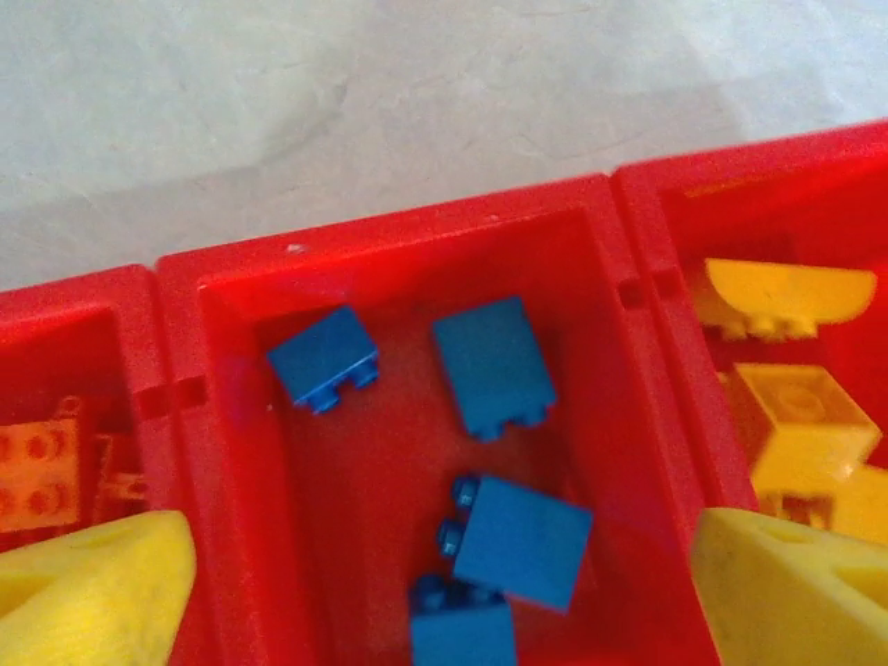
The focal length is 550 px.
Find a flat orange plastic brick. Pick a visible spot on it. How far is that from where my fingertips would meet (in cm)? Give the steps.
Where the fingertips would meet: at (440, 541), depth ≈ 9.3 cm
Flat orange plastic brick: at (35, 472), depth ≈ 16.2 cm
Forward = object depth − fingertip depth = 16.2 − 9.3 = 6.9 cm
Right of the fingertips ≈ -12.1 cm
Down from the fingertips ≈ 0.6 cm
Distance = √(forward² + right² + down²) = √(6.9² + (-12.1)² + 0.6²) = 13.9 cm
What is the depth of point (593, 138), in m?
0.23
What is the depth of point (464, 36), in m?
0.24
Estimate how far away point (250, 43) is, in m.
0.23
